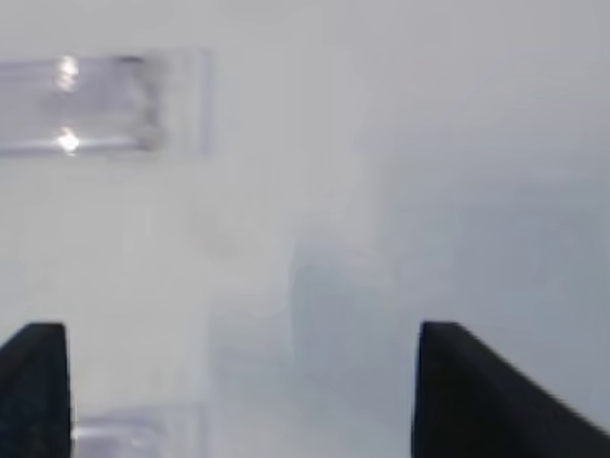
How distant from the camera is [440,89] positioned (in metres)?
0.276

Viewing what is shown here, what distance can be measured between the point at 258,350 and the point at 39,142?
103mm

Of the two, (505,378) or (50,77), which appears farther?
(50,77)

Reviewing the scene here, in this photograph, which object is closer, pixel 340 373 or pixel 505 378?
pixel 505 378

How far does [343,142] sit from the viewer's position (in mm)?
275

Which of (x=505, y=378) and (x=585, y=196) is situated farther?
(x=585, y=196)

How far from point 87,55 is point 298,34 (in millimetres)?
73

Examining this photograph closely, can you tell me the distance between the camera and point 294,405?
271mm

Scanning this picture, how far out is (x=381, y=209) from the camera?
0.899 ft

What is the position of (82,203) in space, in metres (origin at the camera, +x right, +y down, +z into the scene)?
(-0.075, -0.009, 0.272)

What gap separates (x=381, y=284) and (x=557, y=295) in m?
0.057

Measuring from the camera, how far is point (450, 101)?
276mm

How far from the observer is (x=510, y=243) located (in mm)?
275

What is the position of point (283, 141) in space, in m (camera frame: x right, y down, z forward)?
(-0.007, -0.030, 0.274)

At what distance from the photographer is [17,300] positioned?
0.887 feet

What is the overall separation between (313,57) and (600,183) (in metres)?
0.103

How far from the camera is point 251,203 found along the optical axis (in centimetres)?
27.3

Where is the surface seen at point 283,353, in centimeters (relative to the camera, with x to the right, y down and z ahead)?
(-0.7, 4.1, 27.2)

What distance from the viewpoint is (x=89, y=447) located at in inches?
10.60
